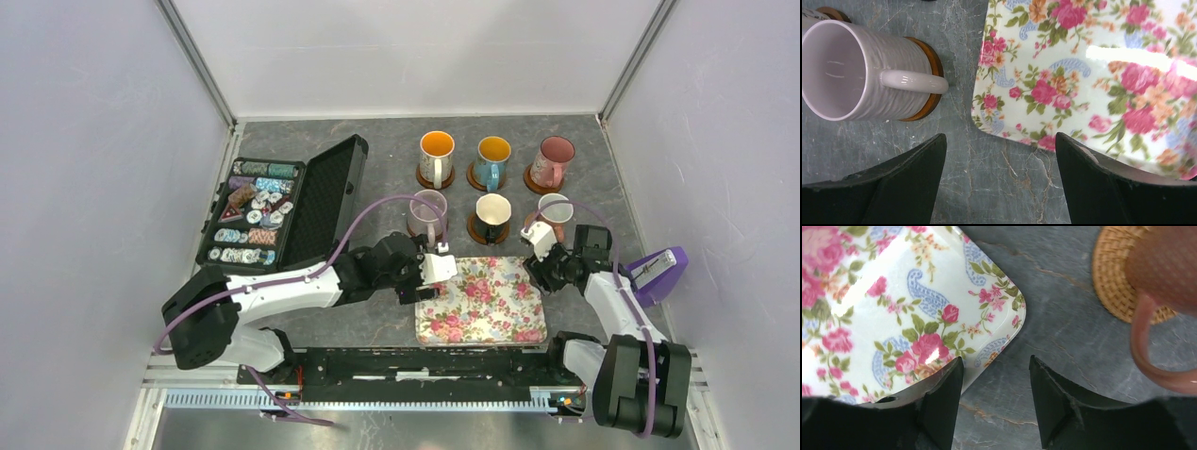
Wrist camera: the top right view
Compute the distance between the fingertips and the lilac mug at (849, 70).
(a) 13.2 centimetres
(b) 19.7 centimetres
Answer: b
